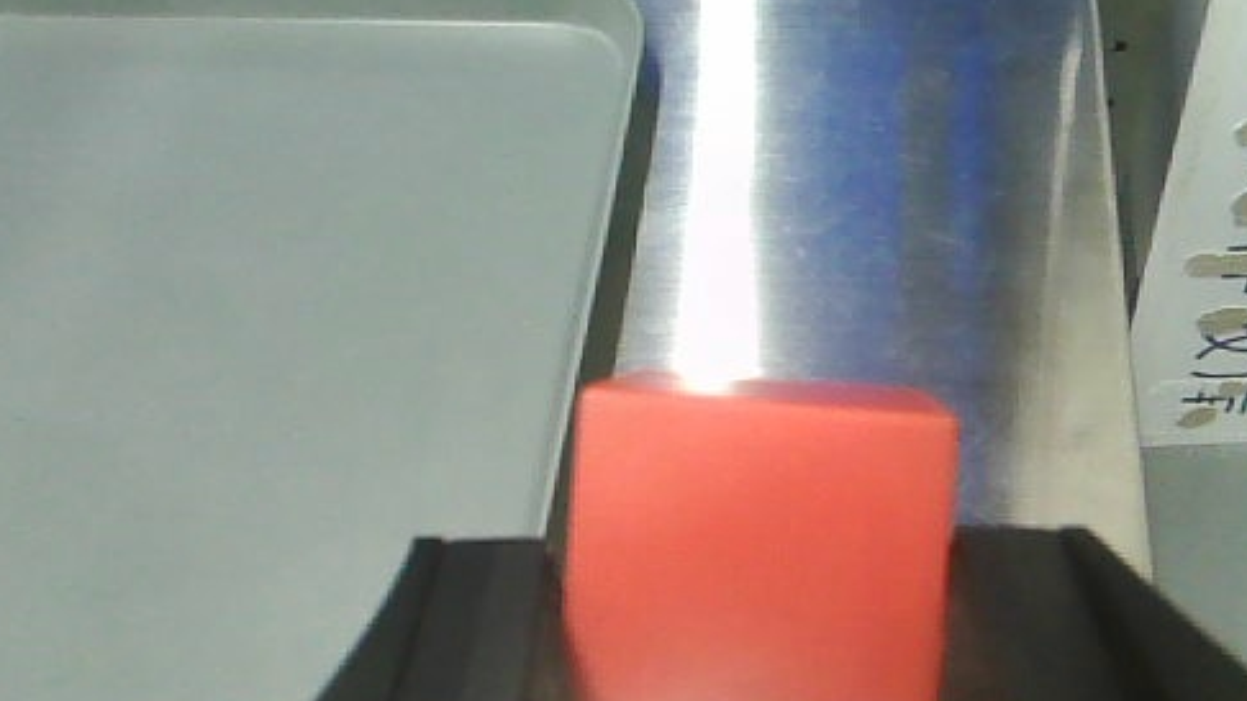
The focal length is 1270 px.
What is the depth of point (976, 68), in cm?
38.9
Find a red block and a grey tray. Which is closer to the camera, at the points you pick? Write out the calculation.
Red block: at (758, 548), depth ≈ 10.5 cm
Grey tray: at (268, 222), depth ≈ 36.6 cm
Comparison: 10.5 < 36.6
Answer: red block
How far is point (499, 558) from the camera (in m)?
0.104
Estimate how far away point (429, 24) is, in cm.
40.9
